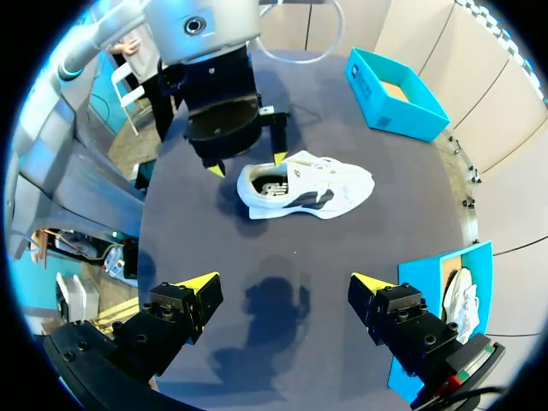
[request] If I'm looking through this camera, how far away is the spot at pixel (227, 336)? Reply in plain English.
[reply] The distance from the camera to the spot at pixel (227, 336) is 29.9 centimeters.
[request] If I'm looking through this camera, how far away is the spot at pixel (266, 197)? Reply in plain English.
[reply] The distance from the camera to the spot at pixel (266, 197) is 31.1 centimeters.
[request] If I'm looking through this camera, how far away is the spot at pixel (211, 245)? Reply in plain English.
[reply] The distance from the camera to the spot at pixel (211, 245) is 35.9 centimeters.
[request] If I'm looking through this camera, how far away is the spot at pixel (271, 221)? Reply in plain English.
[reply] The distance from the camera to the spot at pixel (271, 221) is 38.1 centimeters.
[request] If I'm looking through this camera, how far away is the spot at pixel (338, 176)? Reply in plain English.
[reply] The distance from the camera to the spot at pixel (338, 176) is 33.1 centimeters.
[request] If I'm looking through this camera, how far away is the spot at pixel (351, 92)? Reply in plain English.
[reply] The distance from the camera to the spot at pixel (351, 92) is 53.9 centimeters.
